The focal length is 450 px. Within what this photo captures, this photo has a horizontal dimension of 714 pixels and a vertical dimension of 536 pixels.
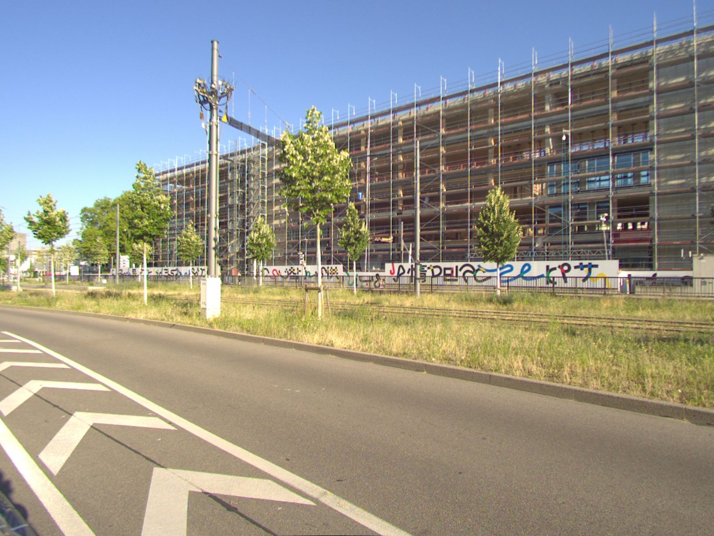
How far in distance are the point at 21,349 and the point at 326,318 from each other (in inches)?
282

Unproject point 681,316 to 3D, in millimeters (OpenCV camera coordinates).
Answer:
(12081, 1768, 17223)

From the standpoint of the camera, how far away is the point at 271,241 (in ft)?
120

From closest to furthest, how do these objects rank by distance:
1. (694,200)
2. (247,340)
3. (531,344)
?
(531,344), (247,340), (694,200)

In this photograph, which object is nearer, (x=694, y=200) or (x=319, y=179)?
(x=319, y=179)

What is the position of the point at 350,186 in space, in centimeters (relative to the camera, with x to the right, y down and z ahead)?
(-19, -235, 1316)

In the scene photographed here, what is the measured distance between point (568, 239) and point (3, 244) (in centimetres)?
4579

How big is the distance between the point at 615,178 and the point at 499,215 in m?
21.9

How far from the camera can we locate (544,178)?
42.4m

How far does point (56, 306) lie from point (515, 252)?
22.8 metres

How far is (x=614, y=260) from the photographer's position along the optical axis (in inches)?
1314

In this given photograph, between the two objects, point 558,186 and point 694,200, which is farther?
point 558,186

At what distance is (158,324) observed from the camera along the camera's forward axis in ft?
40.4

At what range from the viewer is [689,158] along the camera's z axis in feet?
120

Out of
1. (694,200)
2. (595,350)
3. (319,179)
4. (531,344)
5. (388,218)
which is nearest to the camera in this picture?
(595,350)

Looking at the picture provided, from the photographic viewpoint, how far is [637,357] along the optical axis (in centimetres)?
751

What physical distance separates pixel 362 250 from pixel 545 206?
70.3 ft

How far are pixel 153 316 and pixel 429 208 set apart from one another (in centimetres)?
3988

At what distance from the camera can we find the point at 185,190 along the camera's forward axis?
249ft

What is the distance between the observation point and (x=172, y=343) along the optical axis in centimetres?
930

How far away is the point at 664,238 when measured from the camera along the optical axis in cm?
3762

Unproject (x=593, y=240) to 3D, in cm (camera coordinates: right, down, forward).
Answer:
(2087, -238, 4043)

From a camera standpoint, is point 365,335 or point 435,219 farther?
point 435,219
